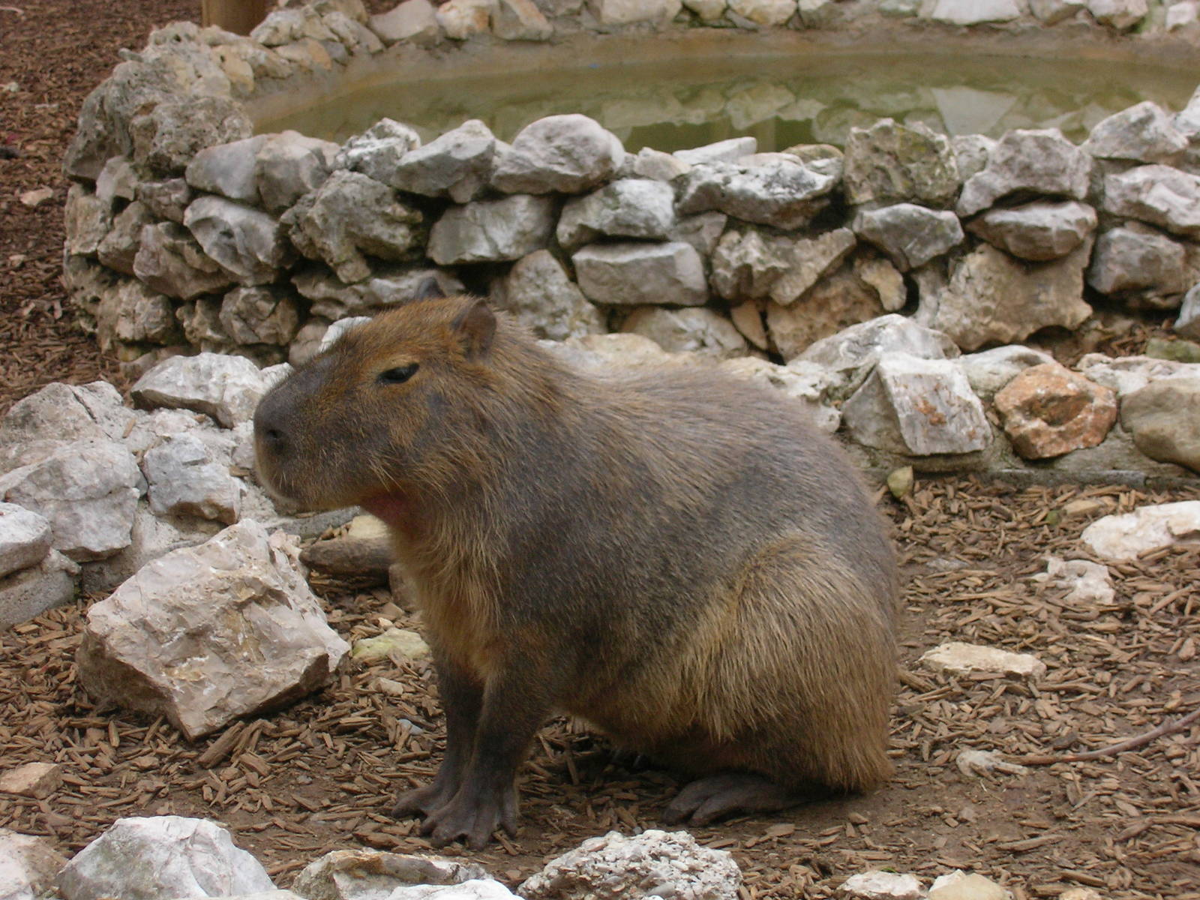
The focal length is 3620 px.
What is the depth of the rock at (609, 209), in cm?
785.2
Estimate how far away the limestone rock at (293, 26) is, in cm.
948.0
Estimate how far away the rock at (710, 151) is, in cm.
669.2
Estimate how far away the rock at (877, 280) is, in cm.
677.5
